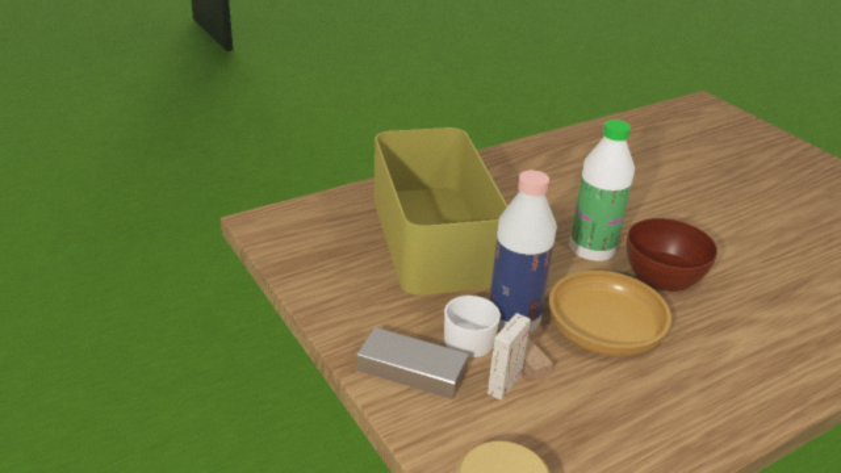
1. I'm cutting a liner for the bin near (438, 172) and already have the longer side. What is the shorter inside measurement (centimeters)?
12.1 cm.
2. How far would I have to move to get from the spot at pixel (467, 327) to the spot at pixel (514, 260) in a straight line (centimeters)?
10.4 cm.
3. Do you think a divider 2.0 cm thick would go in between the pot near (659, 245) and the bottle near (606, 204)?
No.
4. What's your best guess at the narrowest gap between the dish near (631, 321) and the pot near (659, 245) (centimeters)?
1.7 cm.
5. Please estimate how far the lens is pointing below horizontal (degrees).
34 degrees.
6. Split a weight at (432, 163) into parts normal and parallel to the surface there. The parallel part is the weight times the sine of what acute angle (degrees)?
90 degrees.
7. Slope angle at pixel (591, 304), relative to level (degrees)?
0 degrees.
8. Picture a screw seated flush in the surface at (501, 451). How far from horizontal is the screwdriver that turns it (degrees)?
90 degrees.
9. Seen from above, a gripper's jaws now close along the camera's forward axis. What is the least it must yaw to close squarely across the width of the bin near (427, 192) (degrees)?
78 degrees.
